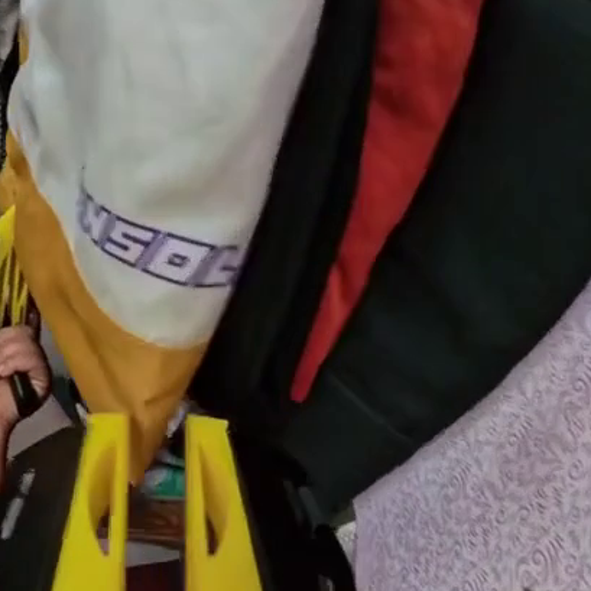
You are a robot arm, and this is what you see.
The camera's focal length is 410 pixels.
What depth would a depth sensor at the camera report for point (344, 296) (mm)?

Point (344, 296) sits about 179 millimetres away.

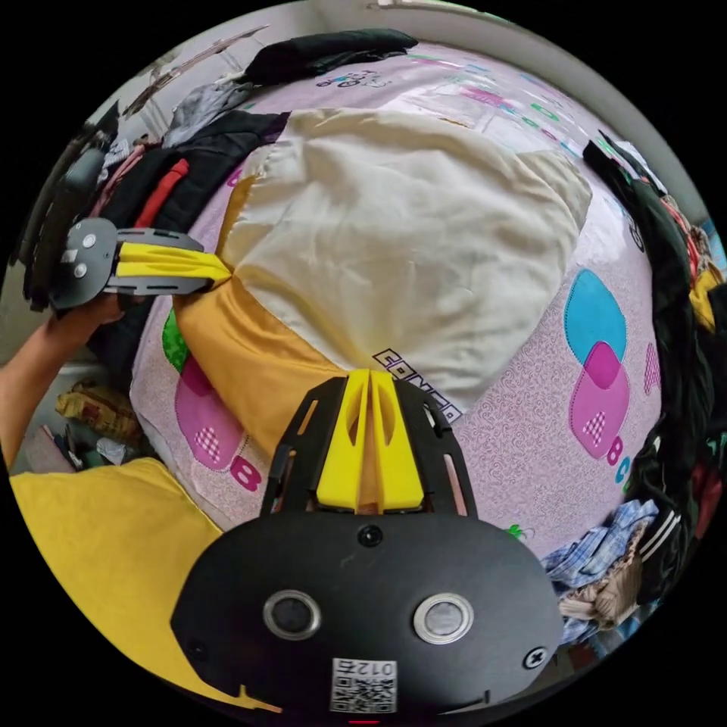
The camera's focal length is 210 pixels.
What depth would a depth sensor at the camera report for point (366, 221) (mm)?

Point (366, 221) sits about 130 millimetres away.

